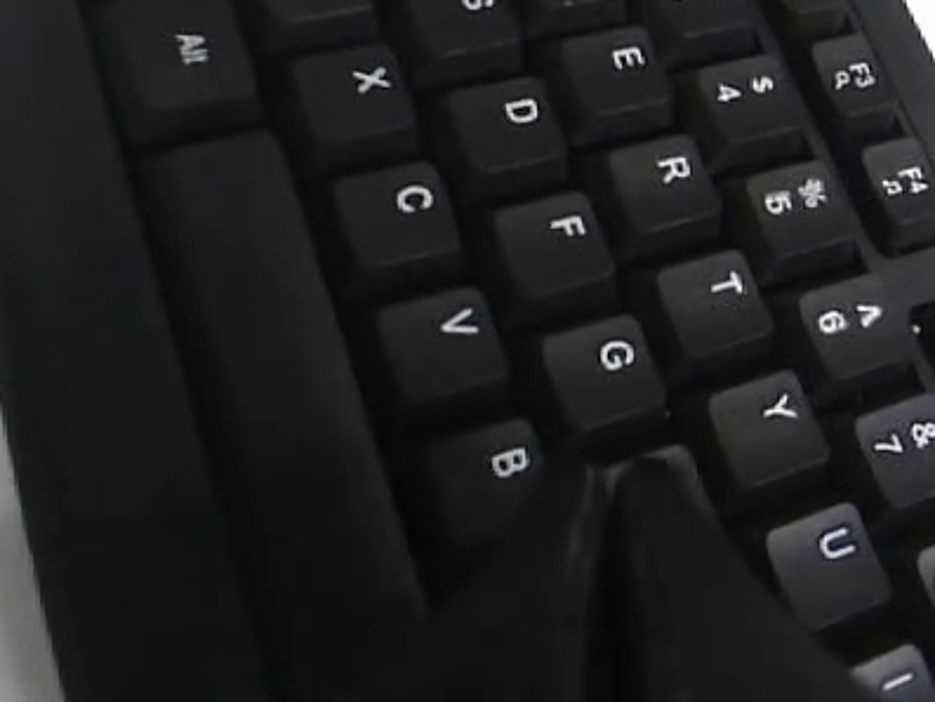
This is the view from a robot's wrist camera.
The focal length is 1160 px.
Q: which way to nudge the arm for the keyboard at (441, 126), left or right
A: Left.
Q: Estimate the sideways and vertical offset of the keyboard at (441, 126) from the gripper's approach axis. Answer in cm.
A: Left 2.2 cm and up 3.7 cm.
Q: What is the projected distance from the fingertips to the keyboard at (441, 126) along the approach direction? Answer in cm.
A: 5.9 cm.
